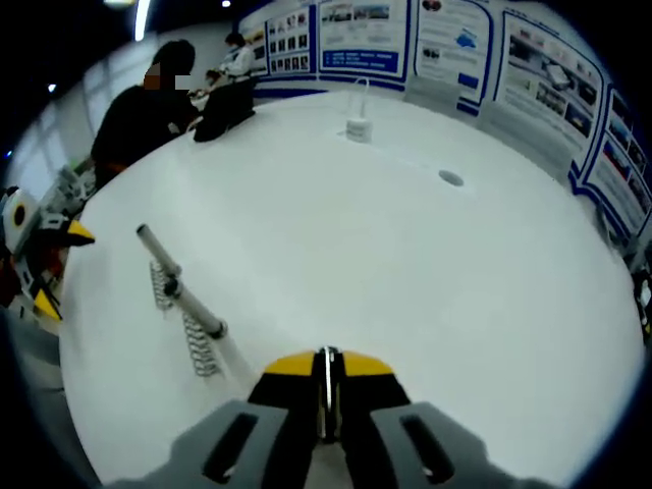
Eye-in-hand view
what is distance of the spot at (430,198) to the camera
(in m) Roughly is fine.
About 0.23 m
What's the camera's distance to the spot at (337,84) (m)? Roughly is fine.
About 1.97 m
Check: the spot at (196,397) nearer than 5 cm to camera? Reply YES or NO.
NO
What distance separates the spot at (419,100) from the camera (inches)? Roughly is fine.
About 52 in
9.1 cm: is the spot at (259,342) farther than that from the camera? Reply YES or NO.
YES
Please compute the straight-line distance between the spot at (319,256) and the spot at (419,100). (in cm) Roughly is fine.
About 185 cm
